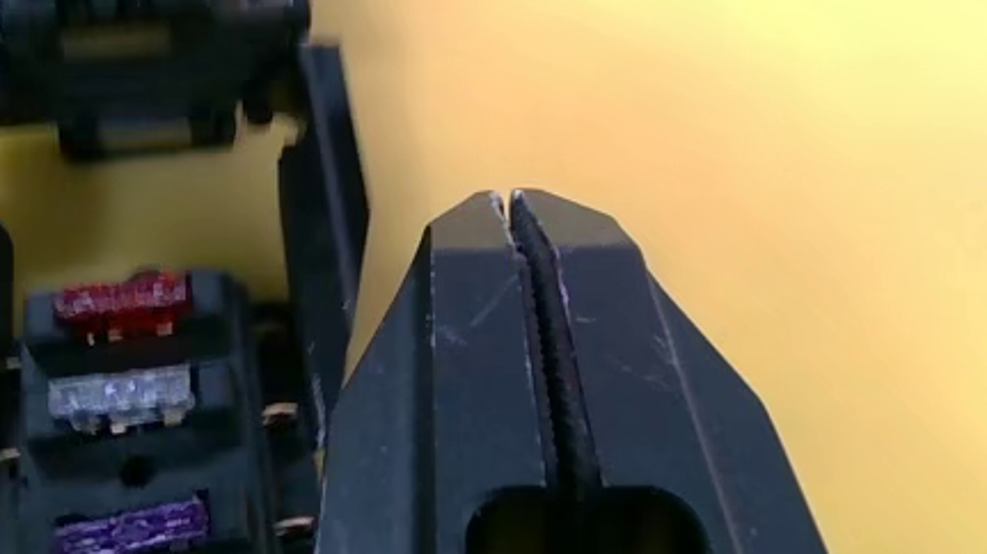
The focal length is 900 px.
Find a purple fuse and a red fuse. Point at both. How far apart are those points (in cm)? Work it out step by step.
Purple fuse: at (179, 525), depth ≈ 11.4 cm
Red fuse: at (147, 303), depth ≈ 12.7 cm
Offset across the image ≈ 2.7 cm
Depth offset = 12.7 - 11.4 = 1.3 cm
Total distance = √(offset across the image² + depth offset²) = √(2.7² + 1.3²) = 3.0 cm
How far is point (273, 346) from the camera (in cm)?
14.3
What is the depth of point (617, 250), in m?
0.077
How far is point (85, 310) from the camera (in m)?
0.125
